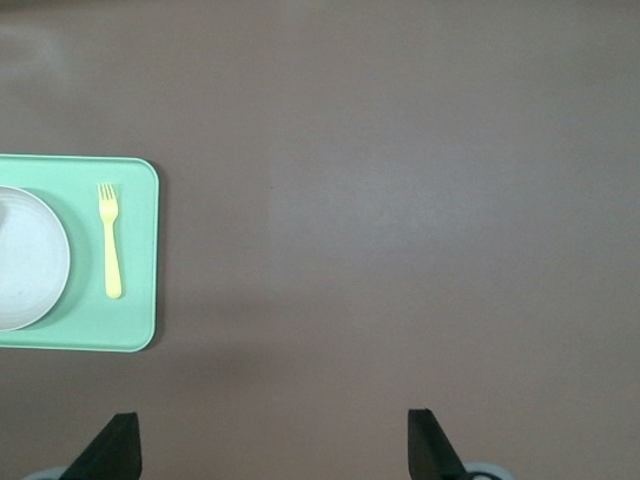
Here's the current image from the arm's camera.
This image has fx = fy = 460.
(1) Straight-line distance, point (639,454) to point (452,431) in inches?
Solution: 10.2 in.
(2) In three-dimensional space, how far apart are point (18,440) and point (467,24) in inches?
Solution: 33.5 in.
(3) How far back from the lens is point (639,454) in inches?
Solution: 24.9 in.
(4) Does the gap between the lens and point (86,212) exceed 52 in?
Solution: Nope.
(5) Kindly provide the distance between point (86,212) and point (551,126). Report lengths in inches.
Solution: 25.5 in.
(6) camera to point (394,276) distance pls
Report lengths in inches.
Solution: 24.7 in.
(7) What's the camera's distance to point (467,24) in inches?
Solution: 24.9 in.
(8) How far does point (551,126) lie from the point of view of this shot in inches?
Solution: 25.0 in.
